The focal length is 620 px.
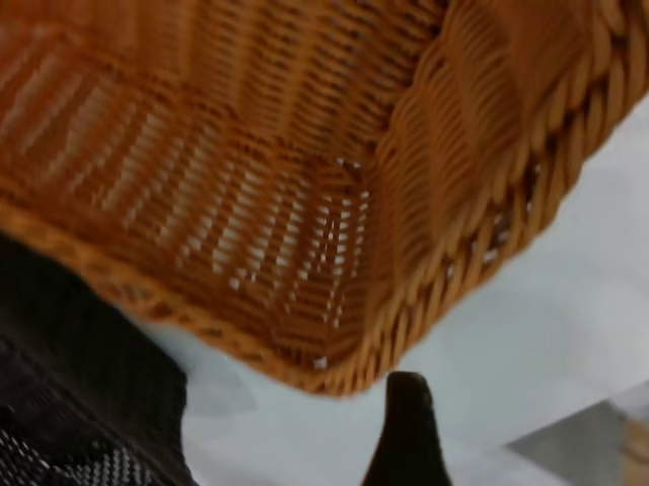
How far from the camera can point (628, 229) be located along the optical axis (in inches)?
9.79

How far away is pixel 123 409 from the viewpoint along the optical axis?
14.90 inches

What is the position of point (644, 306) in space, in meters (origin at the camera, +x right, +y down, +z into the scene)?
(0.141, 0.025, 0.270)

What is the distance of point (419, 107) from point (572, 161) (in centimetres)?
10.1

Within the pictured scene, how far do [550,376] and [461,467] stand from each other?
12.4cm

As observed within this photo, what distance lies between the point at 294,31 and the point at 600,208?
0.140m

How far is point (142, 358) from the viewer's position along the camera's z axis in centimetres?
41.3

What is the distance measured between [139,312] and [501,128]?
0.162 metres

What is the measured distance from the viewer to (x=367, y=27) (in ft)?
0.764

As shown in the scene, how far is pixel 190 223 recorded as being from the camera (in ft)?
0.885

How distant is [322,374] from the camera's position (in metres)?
0.233

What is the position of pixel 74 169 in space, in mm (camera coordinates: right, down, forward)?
(-107, -35, 272)

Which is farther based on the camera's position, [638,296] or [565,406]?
[565,406]

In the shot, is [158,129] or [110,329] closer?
[158,129]

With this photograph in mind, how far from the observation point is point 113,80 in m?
0.291

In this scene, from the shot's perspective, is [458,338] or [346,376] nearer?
[346,376]

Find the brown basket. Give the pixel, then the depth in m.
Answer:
(335, 203), 0.279 m

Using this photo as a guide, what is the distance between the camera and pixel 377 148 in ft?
0.873
